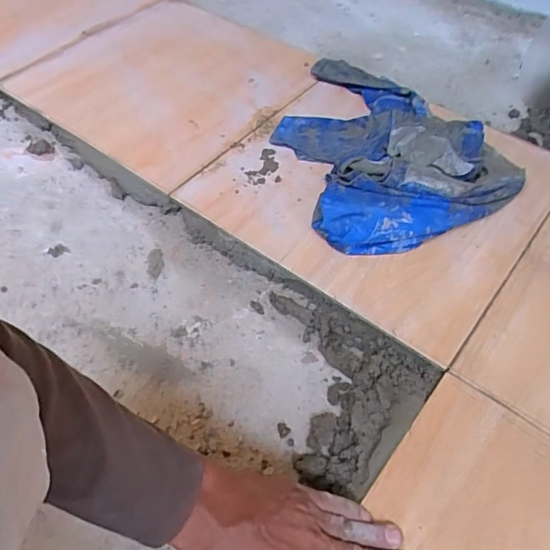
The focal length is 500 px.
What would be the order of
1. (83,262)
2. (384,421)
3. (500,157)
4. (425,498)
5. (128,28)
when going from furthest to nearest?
(128,28)
(500,157)
(83,262)
(384,421)
(425,498)

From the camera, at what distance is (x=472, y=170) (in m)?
0.604

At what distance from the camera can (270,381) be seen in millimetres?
525

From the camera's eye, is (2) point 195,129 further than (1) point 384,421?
Yes

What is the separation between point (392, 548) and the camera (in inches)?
15.55

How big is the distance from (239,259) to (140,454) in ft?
1.095

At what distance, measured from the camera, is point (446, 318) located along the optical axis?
539 mm

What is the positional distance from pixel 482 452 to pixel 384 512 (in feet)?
0.355

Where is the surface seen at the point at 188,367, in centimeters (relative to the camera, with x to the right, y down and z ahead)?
(-9.3, 10.0, 53.4)

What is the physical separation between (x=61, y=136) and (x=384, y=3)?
0.717m

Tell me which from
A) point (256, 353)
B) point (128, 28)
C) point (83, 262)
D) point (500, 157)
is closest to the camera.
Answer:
point (256, 353)

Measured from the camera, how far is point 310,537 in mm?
356

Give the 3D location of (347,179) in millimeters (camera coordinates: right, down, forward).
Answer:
(88, -116, 600)

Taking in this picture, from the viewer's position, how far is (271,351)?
0.547 m

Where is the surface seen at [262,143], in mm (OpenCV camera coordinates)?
(-17, -188, 706)

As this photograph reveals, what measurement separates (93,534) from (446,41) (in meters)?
0.955

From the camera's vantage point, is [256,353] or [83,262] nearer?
[256,353]

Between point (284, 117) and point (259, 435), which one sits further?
point (284, 117)

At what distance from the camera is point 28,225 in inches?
26.02

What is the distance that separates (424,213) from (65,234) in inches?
18.06

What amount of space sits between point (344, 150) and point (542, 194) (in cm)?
26.7

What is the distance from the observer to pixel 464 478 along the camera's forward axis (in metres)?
0.442

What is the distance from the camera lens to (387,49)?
36.39 inches
